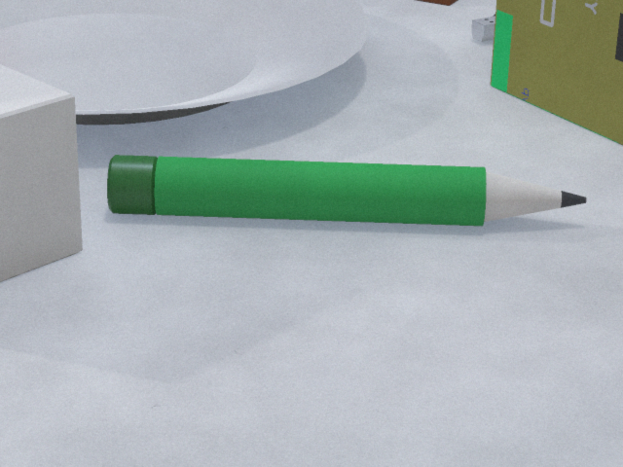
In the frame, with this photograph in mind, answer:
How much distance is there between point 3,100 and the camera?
402mm

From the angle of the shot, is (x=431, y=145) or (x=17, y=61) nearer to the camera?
(x=431, y=145)

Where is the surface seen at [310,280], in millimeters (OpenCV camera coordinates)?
(0, 13, 416)

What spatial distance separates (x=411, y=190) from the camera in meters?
0.440

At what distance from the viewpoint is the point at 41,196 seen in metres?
0.411

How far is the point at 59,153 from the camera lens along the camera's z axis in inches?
16.16

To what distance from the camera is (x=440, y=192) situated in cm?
43.9

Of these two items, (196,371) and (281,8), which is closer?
(196,371)

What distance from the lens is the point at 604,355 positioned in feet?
1.252

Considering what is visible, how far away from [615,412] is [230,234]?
0.135 m

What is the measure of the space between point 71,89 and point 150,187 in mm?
111

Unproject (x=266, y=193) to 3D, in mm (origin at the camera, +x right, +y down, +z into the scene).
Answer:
(-13, -12, 441)

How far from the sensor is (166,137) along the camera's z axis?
50.9cm

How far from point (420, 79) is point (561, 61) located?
6.3 cm

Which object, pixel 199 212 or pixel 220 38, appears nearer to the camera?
pixel 199 212

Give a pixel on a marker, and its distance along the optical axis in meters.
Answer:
(322, 191), 0.440 meters

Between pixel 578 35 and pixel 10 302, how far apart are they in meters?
0.225

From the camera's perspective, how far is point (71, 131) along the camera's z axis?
0.411 m
